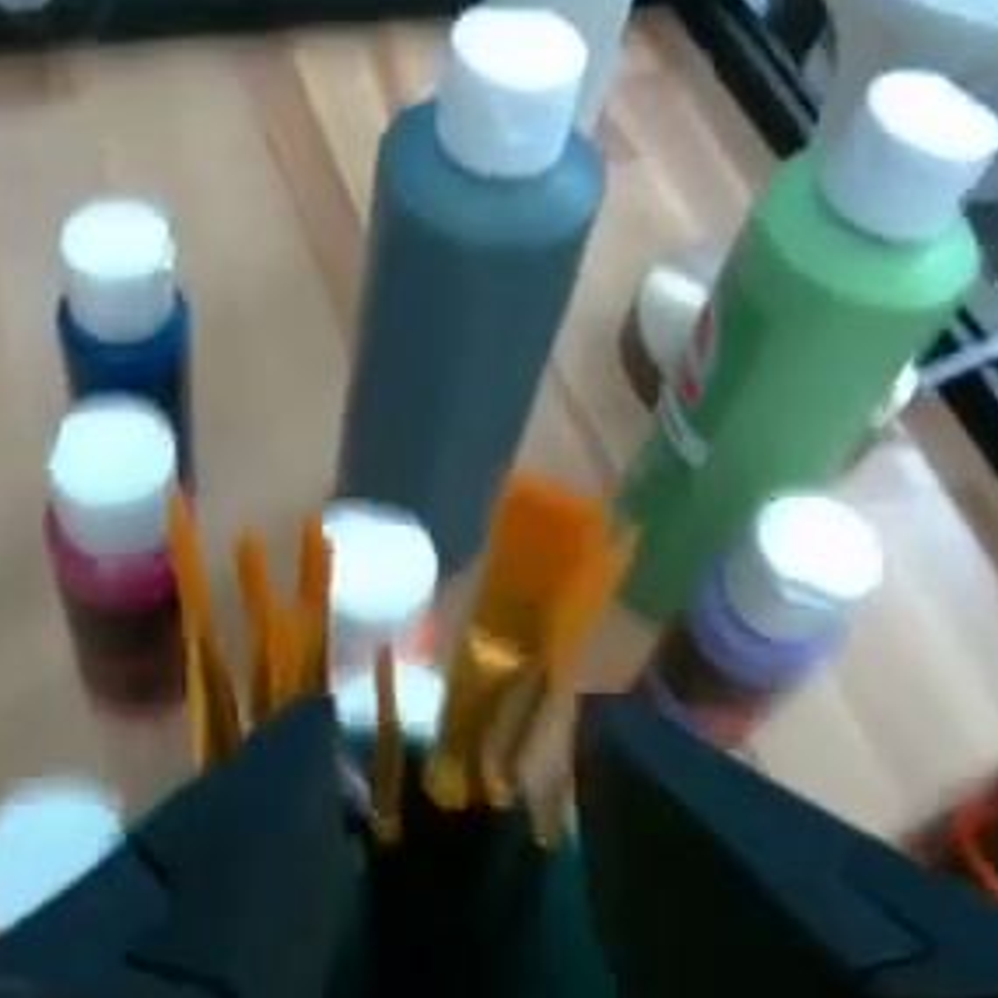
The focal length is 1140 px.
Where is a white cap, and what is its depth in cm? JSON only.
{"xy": [513, 71], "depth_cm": 21.6}
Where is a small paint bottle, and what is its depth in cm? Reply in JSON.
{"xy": [754, 635], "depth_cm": 25.2}
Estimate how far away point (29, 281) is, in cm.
39.3
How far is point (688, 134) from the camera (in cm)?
47.8
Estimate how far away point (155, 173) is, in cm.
43.0
